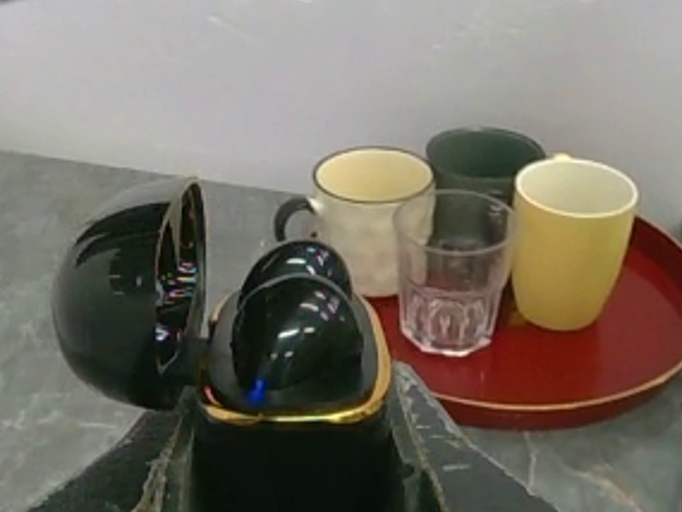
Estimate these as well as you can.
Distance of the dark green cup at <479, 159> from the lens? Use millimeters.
It's 722 mm away.
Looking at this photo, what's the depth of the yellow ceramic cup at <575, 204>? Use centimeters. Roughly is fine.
Approximately 64 cm.
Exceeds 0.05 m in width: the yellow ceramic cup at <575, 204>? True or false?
True
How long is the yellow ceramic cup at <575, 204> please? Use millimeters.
It comes to about 119 mm.
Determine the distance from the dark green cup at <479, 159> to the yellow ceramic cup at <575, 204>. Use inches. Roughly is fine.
Close to 4 in.
